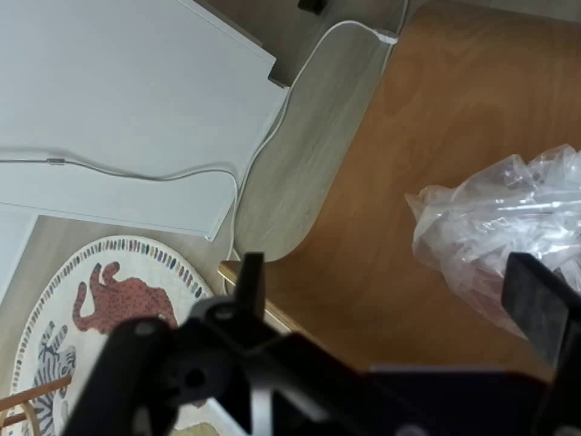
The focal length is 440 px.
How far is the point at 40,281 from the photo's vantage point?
79.15 inches

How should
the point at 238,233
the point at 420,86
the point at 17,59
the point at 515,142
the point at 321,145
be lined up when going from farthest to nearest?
the point at 238,233 > the point at 321,145 > the point at 17,59 > the point at 420,86 > the point at 515,142

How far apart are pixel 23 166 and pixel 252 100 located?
0.592 metres

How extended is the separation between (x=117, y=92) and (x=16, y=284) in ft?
5.234

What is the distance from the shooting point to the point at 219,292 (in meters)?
1.374

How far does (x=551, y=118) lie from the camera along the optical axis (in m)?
0.400

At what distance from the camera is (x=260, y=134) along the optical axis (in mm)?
1340

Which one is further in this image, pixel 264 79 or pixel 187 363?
pixel 264 79

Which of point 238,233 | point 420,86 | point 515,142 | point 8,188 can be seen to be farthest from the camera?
point 238,233

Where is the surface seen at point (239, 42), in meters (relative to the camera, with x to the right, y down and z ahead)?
(-0.128, -0.443, 1.121)

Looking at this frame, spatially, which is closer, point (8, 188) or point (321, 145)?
point (8, 188)

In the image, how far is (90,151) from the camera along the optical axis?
101.0 centimetres

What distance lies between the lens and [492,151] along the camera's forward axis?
16.57 inches

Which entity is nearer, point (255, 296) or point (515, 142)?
point (255, 296)

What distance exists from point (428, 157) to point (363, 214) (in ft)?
0.292

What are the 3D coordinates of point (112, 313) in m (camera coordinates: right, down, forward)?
(-0.661, 0.357, 1.664)

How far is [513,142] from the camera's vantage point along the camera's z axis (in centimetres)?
41.3

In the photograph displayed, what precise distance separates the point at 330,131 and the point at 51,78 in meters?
0.672

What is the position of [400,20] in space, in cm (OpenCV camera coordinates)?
(28.3, -50.8, 114.1)

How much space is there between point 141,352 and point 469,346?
0.361 metres

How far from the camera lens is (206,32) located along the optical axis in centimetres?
104.4

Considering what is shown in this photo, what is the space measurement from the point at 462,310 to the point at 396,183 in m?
0.144

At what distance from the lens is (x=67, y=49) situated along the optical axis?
868 mm
